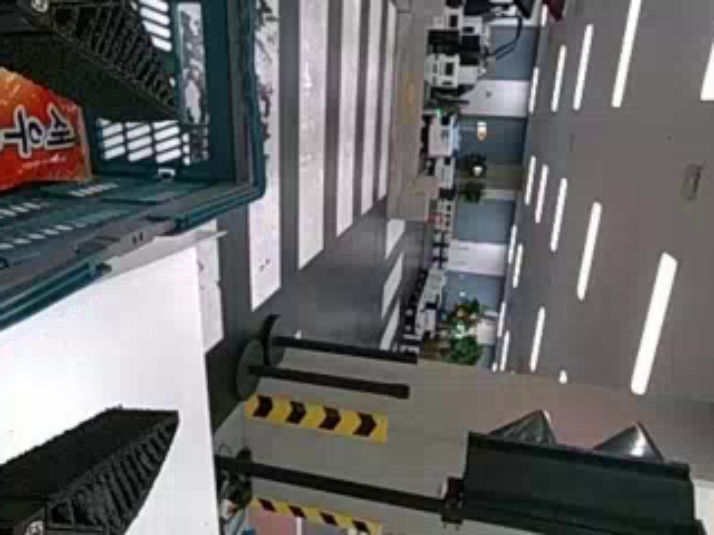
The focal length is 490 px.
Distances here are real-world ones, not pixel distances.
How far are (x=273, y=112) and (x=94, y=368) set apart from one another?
2341 mm

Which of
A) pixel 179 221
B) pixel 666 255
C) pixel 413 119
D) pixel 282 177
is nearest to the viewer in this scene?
pixel 179 221

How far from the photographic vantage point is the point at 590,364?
5445 mm

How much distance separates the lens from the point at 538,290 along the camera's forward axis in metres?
9.010

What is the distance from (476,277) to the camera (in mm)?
14301

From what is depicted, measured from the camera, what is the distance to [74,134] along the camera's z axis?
347 millimetres

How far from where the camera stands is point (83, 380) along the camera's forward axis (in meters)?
0.450

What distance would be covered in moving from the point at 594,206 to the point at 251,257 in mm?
5092

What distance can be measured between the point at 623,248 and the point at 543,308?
363.9cm

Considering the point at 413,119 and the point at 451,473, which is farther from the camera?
the point at 413,119

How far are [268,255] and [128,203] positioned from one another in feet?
8.162

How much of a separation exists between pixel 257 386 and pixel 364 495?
1.208 m

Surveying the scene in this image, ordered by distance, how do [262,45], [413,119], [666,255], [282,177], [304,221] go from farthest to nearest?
[413,119] → [666,255] → [304,221] → [282,177] → [262,45]

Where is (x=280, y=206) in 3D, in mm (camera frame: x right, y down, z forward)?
(-455, -364, 2874)

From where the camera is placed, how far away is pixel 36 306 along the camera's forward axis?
19.9 centimetres

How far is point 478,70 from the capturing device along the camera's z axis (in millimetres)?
9120

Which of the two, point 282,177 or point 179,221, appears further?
point 282,177

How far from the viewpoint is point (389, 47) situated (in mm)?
5526

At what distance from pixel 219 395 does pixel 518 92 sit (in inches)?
501.27

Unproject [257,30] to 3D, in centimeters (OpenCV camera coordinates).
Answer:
(-47.3, -113.4, 229.5)

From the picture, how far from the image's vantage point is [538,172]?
10850mm

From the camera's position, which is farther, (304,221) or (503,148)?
(503,148)

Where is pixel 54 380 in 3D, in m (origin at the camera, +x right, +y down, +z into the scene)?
(-0.260, 0.097, 0.416)
